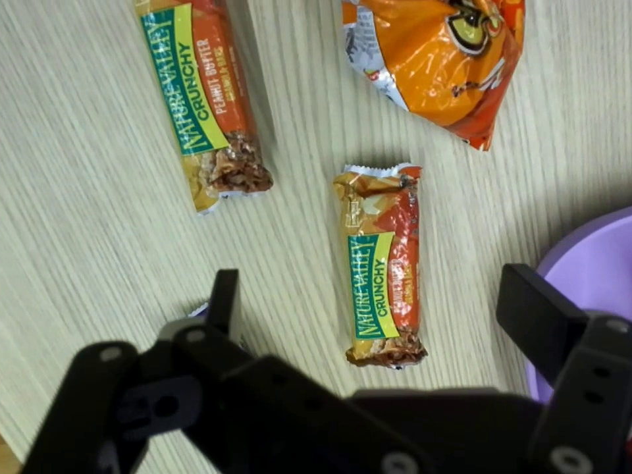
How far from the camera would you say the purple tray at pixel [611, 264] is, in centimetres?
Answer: Approx. 29.0 centimetres
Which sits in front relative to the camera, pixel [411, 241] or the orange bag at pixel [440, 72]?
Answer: The orange bag at pixel [440, 72]
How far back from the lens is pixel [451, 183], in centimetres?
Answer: Approx. 27.5 centimetres
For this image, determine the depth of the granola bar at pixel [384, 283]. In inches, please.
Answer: Approx. 10.5 inches
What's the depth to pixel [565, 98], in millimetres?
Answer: Approx. 261 millimetres
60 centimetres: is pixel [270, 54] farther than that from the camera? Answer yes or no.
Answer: No
